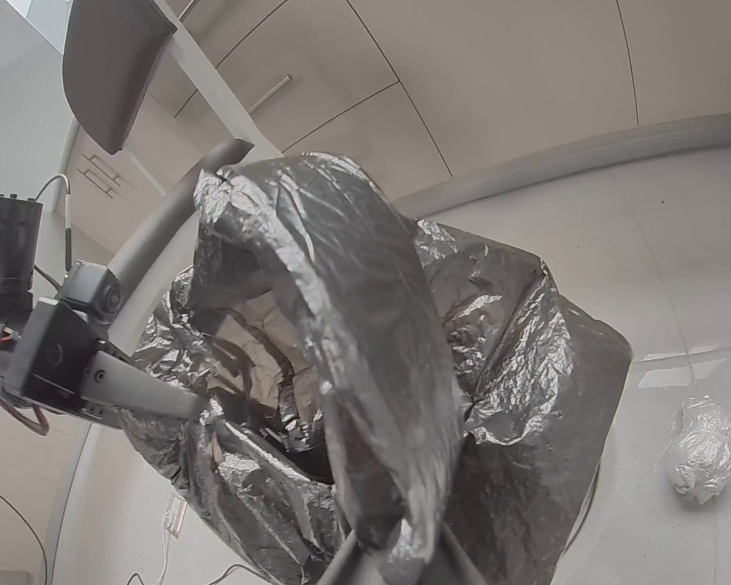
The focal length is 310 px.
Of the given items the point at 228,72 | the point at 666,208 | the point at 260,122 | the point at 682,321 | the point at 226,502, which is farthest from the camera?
the point at 260,122

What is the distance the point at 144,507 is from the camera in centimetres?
77.5

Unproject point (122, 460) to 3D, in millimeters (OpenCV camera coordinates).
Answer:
(-1055, 666, 1031)

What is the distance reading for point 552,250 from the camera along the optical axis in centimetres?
51.9

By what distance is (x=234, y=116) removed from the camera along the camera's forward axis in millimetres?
397

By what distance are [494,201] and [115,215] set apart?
116.1cm

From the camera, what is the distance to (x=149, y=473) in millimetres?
863

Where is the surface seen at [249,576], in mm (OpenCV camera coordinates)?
(-251, 555, 460)

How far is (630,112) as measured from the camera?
41.2 cm

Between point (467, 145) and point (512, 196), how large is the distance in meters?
0.18

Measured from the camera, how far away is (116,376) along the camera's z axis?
0.14 metres

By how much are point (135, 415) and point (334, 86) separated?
59.3 centimetres

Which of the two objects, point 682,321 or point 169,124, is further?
point 169,124

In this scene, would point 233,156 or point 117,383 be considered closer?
point 117,383

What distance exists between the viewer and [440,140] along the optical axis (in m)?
0.58

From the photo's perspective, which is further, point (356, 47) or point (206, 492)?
point (356, 47)

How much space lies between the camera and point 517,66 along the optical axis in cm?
43.0

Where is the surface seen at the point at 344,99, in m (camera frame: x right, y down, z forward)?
(-0.044, -0.362, 0.552)

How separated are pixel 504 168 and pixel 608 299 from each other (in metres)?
0.36

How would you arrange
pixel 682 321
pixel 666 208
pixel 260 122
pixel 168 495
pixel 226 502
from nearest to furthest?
pixel 226 502 < pixel 682 321 < pixel 666 208 < pixel 260 122 < pixel 168 495

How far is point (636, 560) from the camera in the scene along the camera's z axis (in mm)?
190

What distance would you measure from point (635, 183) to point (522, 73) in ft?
1.03

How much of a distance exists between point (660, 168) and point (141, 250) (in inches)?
34.50
